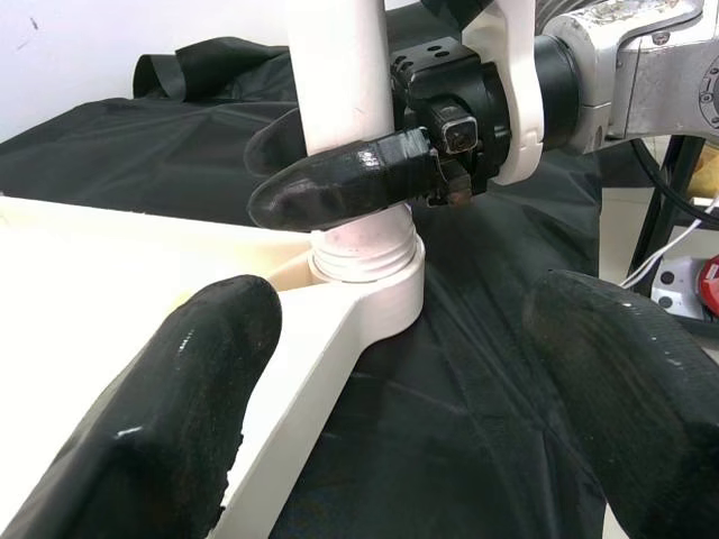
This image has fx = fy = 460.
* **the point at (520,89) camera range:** 16.9 centimetres
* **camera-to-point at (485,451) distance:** 18.9 centimetres
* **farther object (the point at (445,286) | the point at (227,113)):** The point at (227,113)
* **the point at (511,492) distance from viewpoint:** 18.0 centimetres
